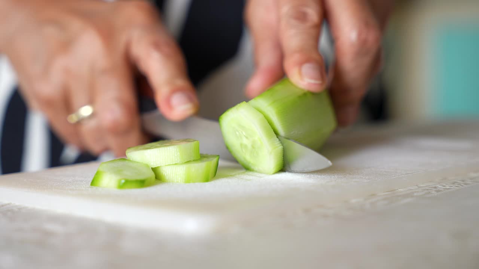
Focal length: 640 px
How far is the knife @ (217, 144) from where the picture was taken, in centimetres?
37.5 centimetres

